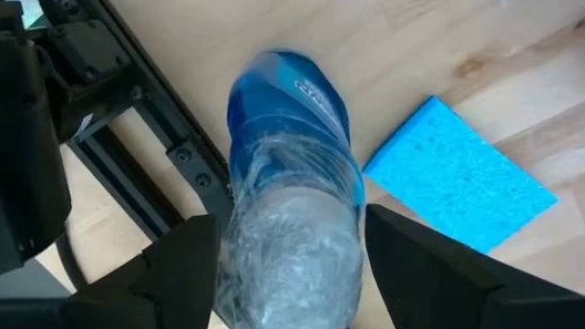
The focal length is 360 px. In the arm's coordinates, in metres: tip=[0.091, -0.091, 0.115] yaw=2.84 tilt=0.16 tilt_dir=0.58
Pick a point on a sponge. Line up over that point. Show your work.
Sponge: pixel (460, 174)
Spot straight below the gripper: (288, 218)
Error right in the picture: about 0.104 m
Error up in the picture: about -0.042 m (measured parallel to the ground, though from here the point appears above the landing spot)
Picture right, in the arm's axes = (cos(yaw), sin(yaw)) = (cos(2.84), sin(2.84)) = (-0.955, 0.297)
Picture up, in the arm's axes = (-sin(yaw), cos(yaw)) = (-0.297, -0.955)
Move = error right * picture right + error up * picture up = 0.104 * (-0.955, 0.297) + (-0.042) * (-0.297, -0.955) = (-0.087, 0.071) m
Target = tip + move = (0.091, -0.091) + (-0.087, 0.071) = (0.004, -0.020) m
Length of the move = sqrt((-0.087)^2 + 0.071^2) = 0.112 m
Lined up already (within 0.02 m)? 0.112 >= 0.02, so no
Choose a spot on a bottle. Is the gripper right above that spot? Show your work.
Bottle: pixel (294, 213)
Spot straight below the gripper: (288, 218)
Error right in the picture: about 0.001 m
Error up in the picture: about 0.007 m
Picture right, in the arm's axes = (cos(yaw), sin(yaw)) = (cos(2.84), sin(2.84)) = (-0.955, 0.297)
Picture up, in the arm's axes = (-sin(yaw), cos(yaw)) = (-0.297, -0.955)
Move = error right * picture right + error up * picture up = 0.001 * (-0.955, 0.297) + 0.007 * (-0.297, -0.955) = (-0.003, -0.006) m
Target = tip + move = (0.091, -0.091) + (-0.003, -0.006) = (0.088, -0.097) m
Length of the move = sqrt((-0.003)^2 + (-0.006)^2) = 0.007 m
Lined up (within 0.02 m)? 0.007 < 0.02, so yes
